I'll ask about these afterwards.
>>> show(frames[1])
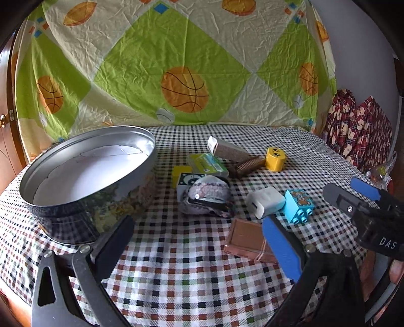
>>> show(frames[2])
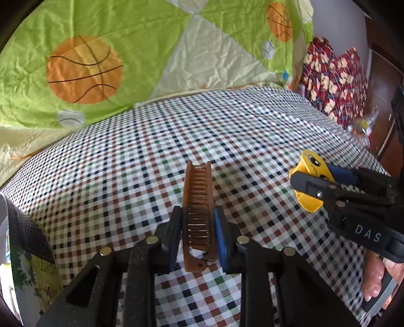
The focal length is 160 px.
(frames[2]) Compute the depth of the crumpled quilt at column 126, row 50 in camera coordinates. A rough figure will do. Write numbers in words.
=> One hundred ninety-six millimetres.
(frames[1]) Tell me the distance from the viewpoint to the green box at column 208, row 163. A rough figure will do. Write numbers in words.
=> Two hundred fifty-five millimetres.
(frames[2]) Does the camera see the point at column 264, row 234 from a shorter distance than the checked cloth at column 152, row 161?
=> Yes.
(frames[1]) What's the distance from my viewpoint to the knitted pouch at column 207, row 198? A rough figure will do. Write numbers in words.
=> One hundred sixty-two millimetres.
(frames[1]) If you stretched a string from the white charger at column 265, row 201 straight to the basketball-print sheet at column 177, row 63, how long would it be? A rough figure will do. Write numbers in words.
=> Four hundred forty-five millimetres.
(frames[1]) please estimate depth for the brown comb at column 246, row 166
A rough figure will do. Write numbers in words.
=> Two hundred eighty millimetres.
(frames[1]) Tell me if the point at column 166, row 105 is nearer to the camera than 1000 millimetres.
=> Yes.
